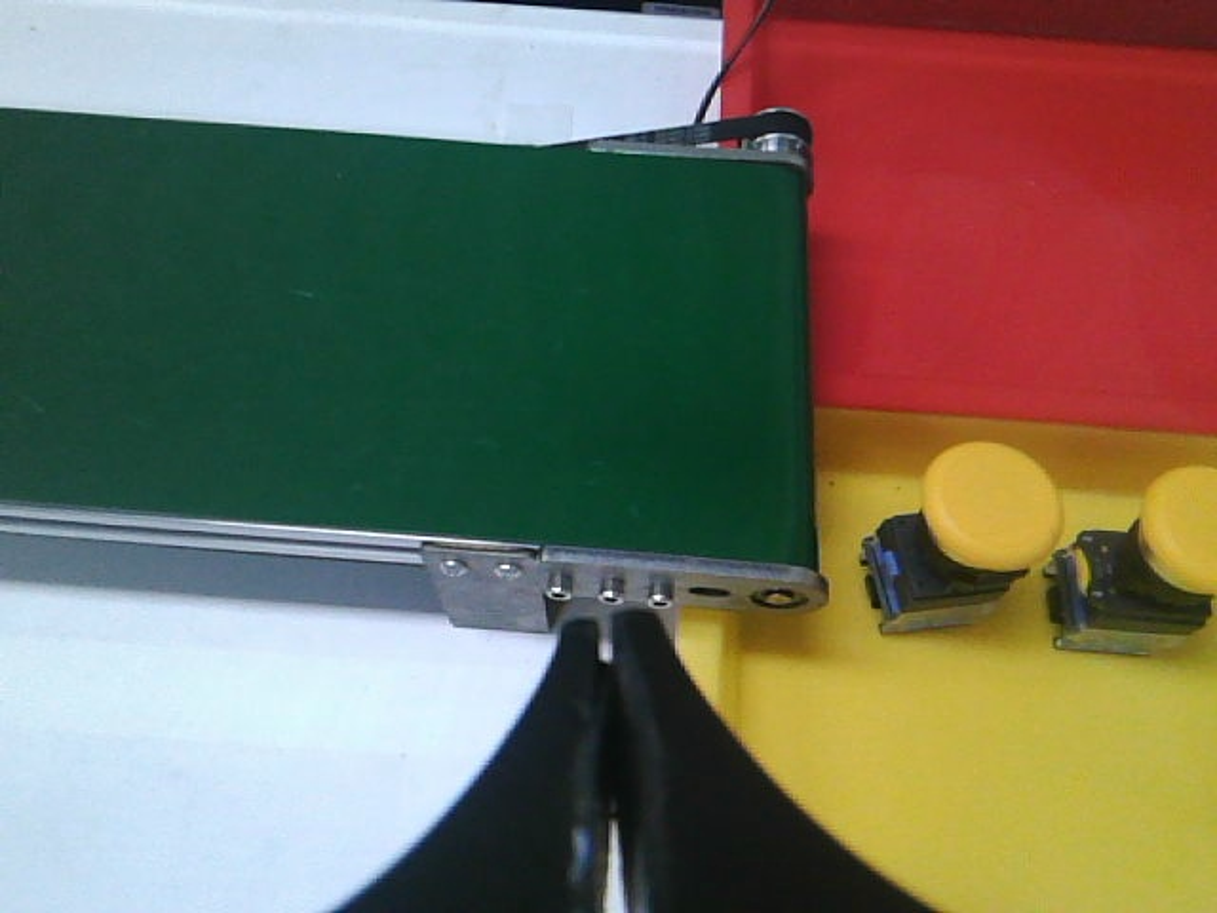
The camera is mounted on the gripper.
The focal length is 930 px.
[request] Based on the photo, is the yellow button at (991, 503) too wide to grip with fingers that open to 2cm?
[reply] Yes
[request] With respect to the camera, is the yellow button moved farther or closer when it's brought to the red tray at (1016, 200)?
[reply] farther
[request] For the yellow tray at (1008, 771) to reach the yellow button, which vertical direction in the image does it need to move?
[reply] up
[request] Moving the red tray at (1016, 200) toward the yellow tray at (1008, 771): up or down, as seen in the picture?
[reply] down
